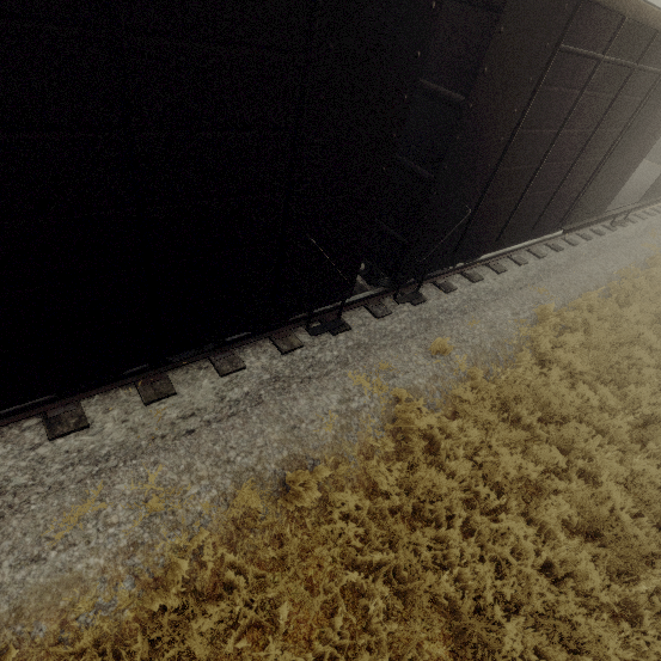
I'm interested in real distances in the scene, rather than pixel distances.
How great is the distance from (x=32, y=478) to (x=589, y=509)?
23.4ft

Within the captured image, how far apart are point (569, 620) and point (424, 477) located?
229cm

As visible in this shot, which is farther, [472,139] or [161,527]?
[472,139]

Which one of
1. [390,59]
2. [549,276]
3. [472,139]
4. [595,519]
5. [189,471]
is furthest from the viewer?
[549,276]

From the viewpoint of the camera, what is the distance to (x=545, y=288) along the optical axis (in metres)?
9.79

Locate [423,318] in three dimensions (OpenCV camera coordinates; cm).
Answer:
(182, -20, 755)

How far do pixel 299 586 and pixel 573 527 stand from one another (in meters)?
4.12

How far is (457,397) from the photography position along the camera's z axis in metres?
6.66

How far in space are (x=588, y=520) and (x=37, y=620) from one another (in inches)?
268

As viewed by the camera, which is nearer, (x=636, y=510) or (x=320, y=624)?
(x=320, y=624)

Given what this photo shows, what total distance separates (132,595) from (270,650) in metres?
1.49

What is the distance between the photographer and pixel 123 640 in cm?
345

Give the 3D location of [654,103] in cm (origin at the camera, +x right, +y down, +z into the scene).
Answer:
(616, -428, 770)

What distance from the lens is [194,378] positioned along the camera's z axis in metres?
5.25

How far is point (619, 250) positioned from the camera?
12.9m

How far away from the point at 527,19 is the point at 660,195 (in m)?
12.6

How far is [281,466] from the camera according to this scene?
4801 millimetres

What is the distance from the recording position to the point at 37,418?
14.2ft

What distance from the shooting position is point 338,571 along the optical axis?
174 inches

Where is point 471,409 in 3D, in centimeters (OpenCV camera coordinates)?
(236, 135, 640)

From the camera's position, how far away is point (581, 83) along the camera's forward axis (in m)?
5.64

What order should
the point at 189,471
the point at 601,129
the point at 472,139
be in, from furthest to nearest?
the point at 601,129, the point at 472,139, the point at 189,471

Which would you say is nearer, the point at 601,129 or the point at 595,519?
the point at 595,519
